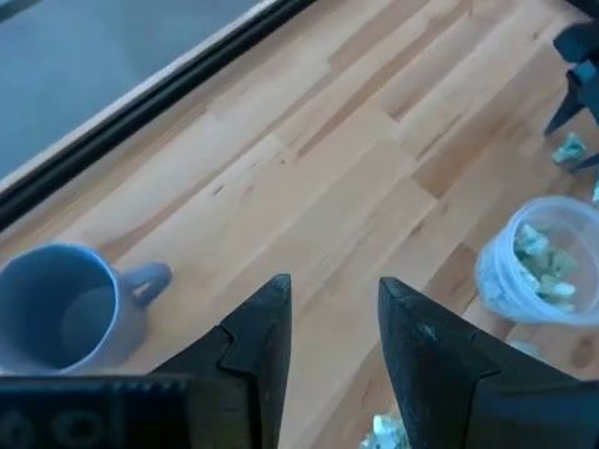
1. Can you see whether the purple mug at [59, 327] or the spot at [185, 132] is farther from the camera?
I'd go with the spot at [185, 132].
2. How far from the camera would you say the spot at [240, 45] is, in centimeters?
It's about 45.9cm away.
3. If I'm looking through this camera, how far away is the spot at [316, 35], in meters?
Close to 0.490m.
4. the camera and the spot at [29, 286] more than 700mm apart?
no
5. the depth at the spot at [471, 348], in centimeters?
Approximately 6.8cm.
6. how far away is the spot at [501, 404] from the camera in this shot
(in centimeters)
Looks like 5.4cm.
